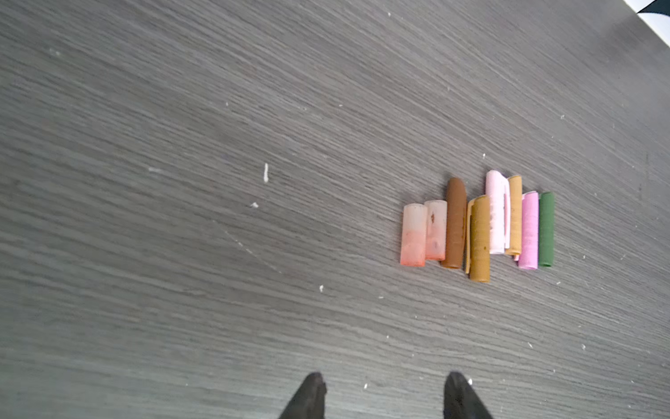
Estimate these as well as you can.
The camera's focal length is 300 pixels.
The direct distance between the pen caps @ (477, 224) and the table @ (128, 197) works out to 20.0 cm.
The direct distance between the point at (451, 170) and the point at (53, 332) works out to 22.6 cm.
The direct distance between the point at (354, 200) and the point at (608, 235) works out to 25.5 cm.
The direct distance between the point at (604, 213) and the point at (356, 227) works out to 25.3 cm.
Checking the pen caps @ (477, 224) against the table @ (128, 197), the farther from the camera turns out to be the pen caps.
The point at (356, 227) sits 18.5 cm from the camera.
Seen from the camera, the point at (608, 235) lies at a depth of 24.7 cm.
